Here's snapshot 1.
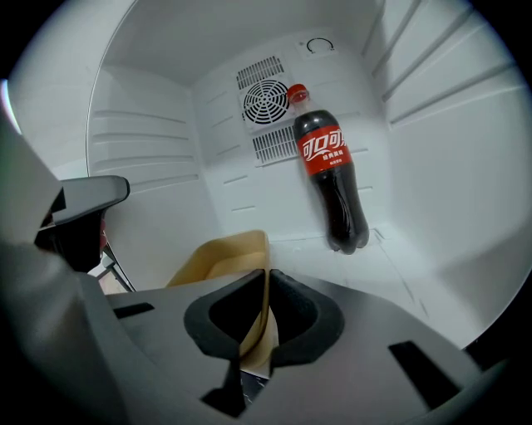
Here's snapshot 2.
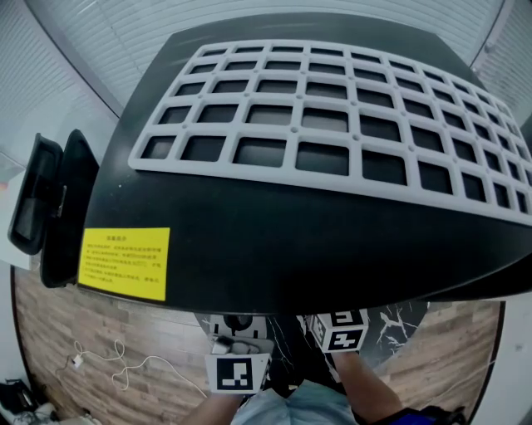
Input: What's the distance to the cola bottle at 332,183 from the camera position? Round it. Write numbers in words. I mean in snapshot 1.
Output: seventeen centimetres
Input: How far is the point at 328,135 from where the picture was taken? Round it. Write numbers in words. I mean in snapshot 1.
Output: fifteen centimetres
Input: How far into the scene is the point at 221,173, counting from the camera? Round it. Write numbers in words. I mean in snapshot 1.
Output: twenty-nine centimetres
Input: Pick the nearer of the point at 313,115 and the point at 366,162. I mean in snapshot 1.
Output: the point at 313,115
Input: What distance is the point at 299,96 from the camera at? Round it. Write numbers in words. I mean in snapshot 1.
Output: sixteen centimetres
